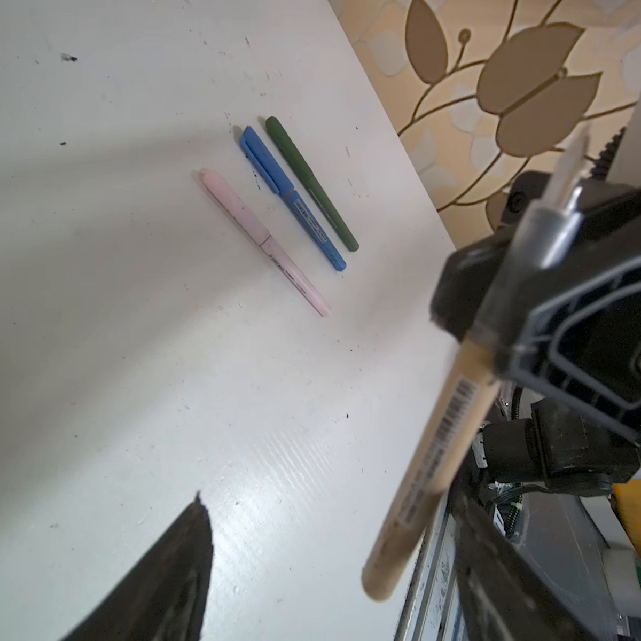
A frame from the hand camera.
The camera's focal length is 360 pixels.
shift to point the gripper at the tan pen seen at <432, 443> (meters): 0.024 to the right, 0.025 up
